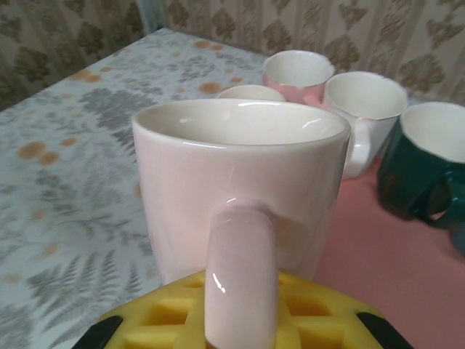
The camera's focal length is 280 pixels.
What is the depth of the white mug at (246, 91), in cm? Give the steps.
Real span ≈ 6.3 cm
Opposite edges: (225, 90), (281, 93)
Span in the image = √((281 - 225)² + (93 - 90)²) = 56 px
Distance = focal length · real span / span in the image = 280 · 6.3 / 56 = 31.5 cm
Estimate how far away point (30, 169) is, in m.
0.40
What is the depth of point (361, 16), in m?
0.48
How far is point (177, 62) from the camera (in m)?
0.59
